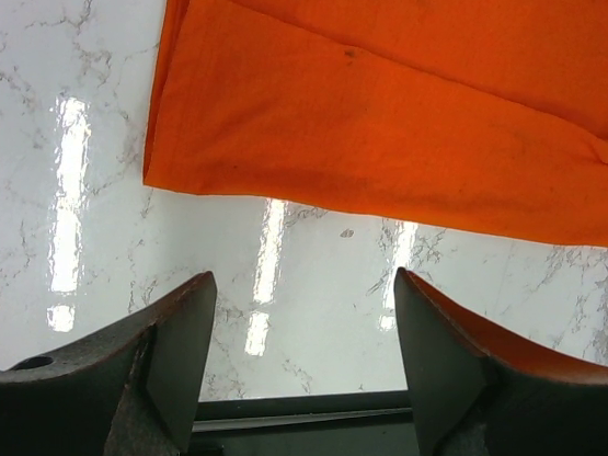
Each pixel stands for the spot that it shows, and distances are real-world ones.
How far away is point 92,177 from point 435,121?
242mm

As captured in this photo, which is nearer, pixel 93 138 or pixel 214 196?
pixel 93 138

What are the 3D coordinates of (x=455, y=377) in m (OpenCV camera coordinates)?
(0.031, 0.031, 0.087)

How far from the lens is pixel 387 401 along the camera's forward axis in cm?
38.5

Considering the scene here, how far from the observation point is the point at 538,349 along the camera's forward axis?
0.267ft

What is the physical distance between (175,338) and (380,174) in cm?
24.2

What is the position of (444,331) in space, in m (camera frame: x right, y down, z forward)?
(0.031, 0.023, 0.094)

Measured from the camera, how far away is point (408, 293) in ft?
0.42

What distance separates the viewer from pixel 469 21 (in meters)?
0.32

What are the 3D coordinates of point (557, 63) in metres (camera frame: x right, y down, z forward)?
(0.210, -0.137, 0.351)

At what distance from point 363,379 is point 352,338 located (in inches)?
1.74

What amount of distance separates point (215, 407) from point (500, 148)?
30.7 cm

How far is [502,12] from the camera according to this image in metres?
0.32

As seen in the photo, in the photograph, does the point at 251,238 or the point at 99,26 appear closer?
the point at 99,26

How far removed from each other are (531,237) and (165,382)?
37.8cm

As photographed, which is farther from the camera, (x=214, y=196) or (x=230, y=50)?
(x=214, y=196)

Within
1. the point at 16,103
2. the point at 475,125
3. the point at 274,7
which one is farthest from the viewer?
the point at 475,125

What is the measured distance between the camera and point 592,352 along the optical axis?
0.47 m

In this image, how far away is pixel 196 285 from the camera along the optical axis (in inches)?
4.99

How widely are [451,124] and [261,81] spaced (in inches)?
6.03

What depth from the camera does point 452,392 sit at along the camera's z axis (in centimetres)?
8.9

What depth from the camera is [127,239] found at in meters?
0.28

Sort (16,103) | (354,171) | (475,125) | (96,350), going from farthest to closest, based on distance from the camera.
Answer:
(475,125)
(354,171)
(16,103)
(96,350)
